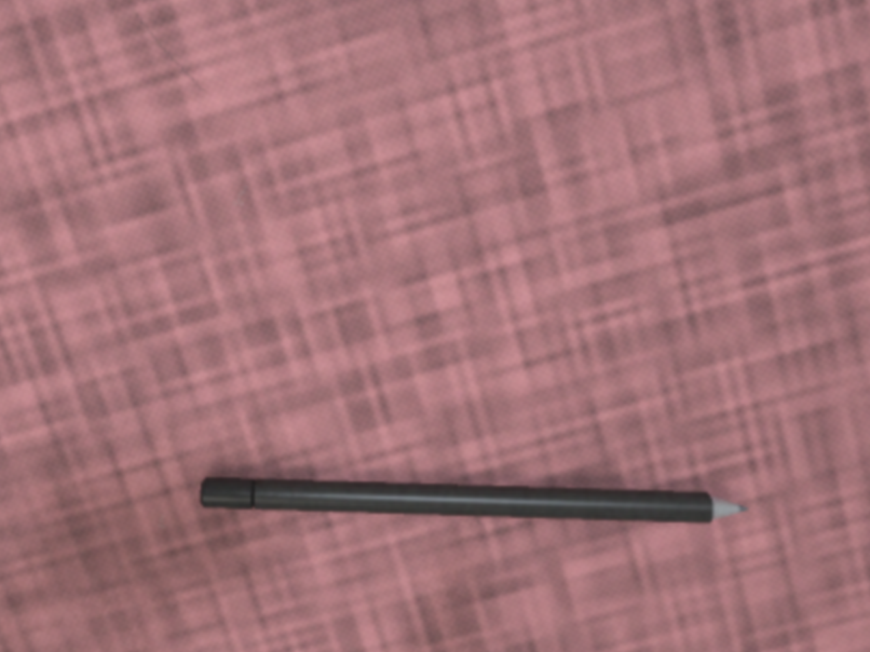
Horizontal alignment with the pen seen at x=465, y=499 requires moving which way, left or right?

Right.

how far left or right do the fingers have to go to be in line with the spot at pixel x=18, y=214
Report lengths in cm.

8.7 centimetres left.

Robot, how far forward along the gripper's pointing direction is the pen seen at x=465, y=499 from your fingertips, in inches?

5.2 inches.

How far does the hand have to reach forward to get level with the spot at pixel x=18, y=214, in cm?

15.4 centimetres.

